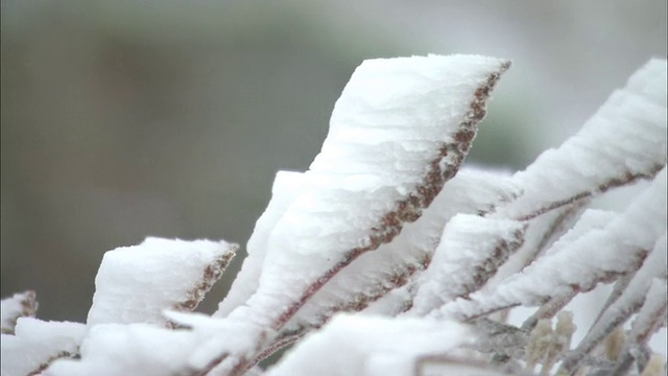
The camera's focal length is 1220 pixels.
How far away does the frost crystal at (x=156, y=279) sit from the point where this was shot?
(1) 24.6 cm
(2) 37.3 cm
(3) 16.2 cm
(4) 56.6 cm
(2) 37.3 cm
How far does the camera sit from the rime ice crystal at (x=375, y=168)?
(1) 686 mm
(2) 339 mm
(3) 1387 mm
(2) 339 mm
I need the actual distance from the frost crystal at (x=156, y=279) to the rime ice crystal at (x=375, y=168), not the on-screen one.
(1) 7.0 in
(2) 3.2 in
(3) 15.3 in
(2) 3.2 in
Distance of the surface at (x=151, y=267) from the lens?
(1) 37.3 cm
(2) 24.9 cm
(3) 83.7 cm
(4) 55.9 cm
(1) 37.3 cm
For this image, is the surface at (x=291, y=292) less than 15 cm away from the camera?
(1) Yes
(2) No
(2) No
